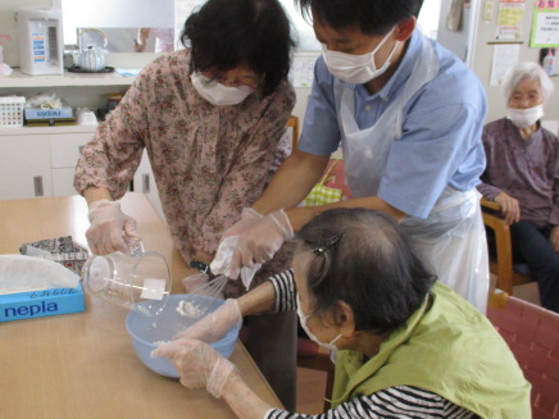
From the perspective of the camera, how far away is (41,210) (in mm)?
1993

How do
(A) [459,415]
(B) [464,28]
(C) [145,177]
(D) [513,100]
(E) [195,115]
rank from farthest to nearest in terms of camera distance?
(B) [464,28], (C) [145,177], (D) [513,100], (E) [195,115], (A) [459,415]

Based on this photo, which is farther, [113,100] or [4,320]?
[113,100]

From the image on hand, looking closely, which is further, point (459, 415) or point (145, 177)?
point (145, 177)

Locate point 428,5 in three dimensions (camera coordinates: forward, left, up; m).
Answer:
(4.81, -1.12, 1.53)

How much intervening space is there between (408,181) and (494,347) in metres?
0.40

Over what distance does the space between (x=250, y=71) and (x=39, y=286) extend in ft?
2.22

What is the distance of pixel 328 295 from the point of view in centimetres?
100

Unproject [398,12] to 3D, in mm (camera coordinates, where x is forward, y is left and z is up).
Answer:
(1163, -215, 359)

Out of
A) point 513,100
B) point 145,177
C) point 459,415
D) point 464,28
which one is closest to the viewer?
point 459,415

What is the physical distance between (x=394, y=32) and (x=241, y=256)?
1.86 feet

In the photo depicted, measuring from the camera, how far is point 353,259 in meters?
0.98

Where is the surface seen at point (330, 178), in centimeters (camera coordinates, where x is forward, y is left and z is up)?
(283, -22, 14)

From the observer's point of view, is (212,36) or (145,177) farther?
(145,177)

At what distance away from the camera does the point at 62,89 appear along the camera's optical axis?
3.72 metres

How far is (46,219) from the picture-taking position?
1.92 metres

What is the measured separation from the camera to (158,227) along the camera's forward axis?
1938 millimetres

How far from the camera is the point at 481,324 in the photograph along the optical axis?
3.58 ft

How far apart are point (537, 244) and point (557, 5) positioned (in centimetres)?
264

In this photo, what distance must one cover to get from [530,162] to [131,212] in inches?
75.3

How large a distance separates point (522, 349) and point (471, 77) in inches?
23.2

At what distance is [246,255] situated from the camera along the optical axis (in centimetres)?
140

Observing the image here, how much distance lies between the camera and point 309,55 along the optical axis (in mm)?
4312
